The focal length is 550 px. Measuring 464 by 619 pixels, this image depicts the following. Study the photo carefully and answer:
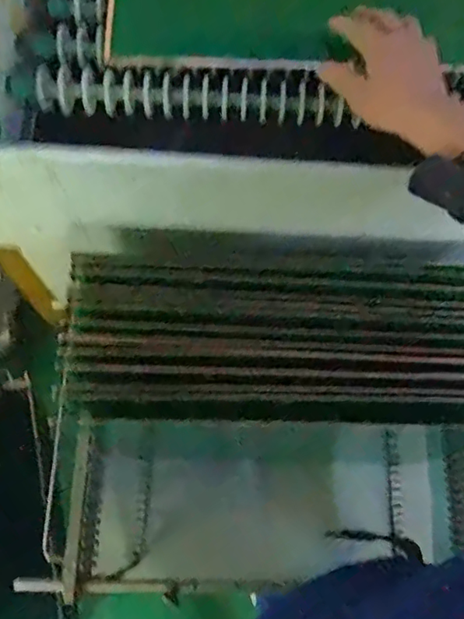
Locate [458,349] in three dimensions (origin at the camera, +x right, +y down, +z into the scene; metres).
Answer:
(0.251, 0.044, 0.593)

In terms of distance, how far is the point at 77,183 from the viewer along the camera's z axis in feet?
1.996

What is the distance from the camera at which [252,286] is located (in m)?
0.626

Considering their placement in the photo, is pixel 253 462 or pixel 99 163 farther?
pixel 253 462

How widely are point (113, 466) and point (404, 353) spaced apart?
553mm

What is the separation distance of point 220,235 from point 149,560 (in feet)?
1.945

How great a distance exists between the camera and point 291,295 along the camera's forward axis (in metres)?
0.620

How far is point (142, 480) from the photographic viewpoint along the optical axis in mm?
926

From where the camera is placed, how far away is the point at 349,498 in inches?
35.70

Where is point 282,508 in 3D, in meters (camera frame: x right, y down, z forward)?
(0.089, 0.347, 0.917)

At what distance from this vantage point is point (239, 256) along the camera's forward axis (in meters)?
0.632

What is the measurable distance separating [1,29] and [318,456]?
74.4cm

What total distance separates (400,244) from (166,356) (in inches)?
11.47

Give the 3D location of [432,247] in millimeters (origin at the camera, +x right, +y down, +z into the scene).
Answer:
(227, -69, 619)

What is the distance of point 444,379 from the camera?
0.584m

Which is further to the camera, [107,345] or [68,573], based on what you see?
[68,573]

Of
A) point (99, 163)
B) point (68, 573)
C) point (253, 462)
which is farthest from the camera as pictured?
point (253, 462)

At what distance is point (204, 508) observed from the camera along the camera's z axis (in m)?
0.932

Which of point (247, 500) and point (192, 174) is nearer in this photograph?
point (192, 174)

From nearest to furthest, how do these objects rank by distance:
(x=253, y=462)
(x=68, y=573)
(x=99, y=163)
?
(x=99, y=163) < (x=68, y=573) < (x=253, y=462)

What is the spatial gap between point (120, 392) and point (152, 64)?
1.183ft

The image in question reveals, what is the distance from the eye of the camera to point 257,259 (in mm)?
629

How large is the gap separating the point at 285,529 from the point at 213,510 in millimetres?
130
